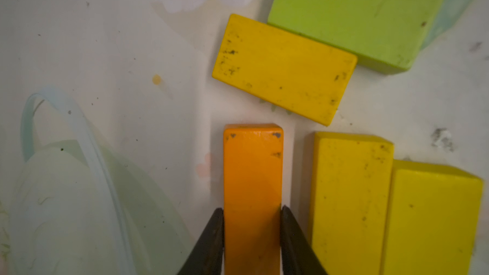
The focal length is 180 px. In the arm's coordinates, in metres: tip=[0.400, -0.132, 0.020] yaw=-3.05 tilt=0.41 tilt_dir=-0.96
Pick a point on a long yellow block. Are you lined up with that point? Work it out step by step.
Long yellow block: at (434, 192)
Going straight down, the gripper lands at: (254, 218)
Offset right in the image ~ 0.078 m
Offset up in the image ~ 0.021 m
Image right, in the arm's axes = (cos(yaw), sin(yaw)) = (cos(-3.05), sin(-3.05)) = (-0.996, -0.091)
Image up, in the arm's axes = (-sin(yaw), cos(yaw)) = (0.091, -0.996)
Move = offset right * image right + offset up * image up = 0.078 * (-0.996, -0.091) + 0.021 * (0.091, -0.996) = (-0.076, -0.028) m
Goal = tip + move = (0.400, -0.132) + (-0.076, -0.028) = (0.324, -0.160) m
Distance to move = sqrt((-0.076)**2 + (-0.028)**2) = 0.081 m
Lined up (within 0.02 m)? 0.081 >= 0.02, so no
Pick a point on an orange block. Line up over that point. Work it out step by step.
Orange block: at (253, 143)
Going straight down, the gripper lands at: (254, 218)
Offset right in the image ~ 0.000 m
Offset up in the image ~ 0.038 m
Image right, in the arm's axes = (cos(yaw), sin(yaw)) = (cos(-3.05), sin(-3.05)) = (-0.996, -0.091)
Image up, in the arm's axes = (-sin(yaw), cos(yaw)) = (0.091, -0.996)
Move = offset right * image right + offset up * image up = 0.000 * (-0.996, -0.091) + 0.038 * (0.091, -0.996) = (0.003, -0.038) m
Goal = tip + move = (0.400, -0.132) + (0.003, -0.038) = (0.403, -0.170) m
Distance to move = sqrt(0.003**2 + (-0.038)**2) = 0.038 m
Lined up before the move (within 0.02 m)? 0.038 >= 0.02, so no
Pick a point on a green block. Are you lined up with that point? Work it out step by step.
Green block: at (367, 11)
Going straight down, the gripper lands at: (254, 218)
Offset right in the image ~ 0.050 m
Offset up in the image ~ 0.093 m
Image right, in the arm's axes = (cos(yaw), sin(yaw)) = (cos(-3.05), sin(-3.05)) = (-0.996, -0.091)
Image up, in the arm's axes = (-sin(yaw), cos(yaw)) = (0.091, -0.996)
Move = offset right * image right + offset up * image up = 0.050 * (-0.996, -0.091) + 0.093 * (0.091, -0.996) = (-0.041, -0.097) m
Goal = tip + move = (0.400, -0.132) + (-0.041, -0.097) = (0.359, -0.229) m
Distance to move = sqrt((-0.041)**2 + (-0.097)**2) = 0.105 m
Lined up (within 0.02 m)? 0.105 >= 0.02, so no
